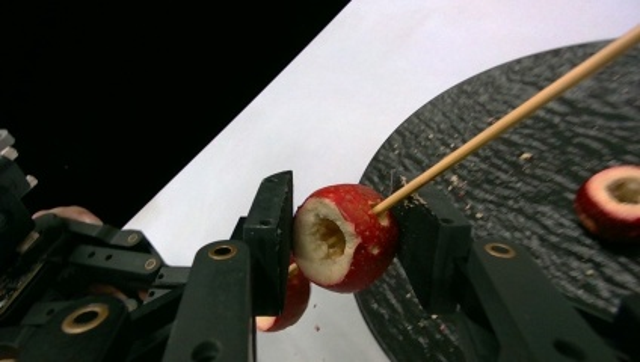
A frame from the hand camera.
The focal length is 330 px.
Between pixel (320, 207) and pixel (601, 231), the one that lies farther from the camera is pixel (601, 231).
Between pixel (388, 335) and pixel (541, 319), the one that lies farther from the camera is pixel (388, 335).
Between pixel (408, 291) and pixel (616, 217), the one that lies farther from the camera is pixel (408, 291).
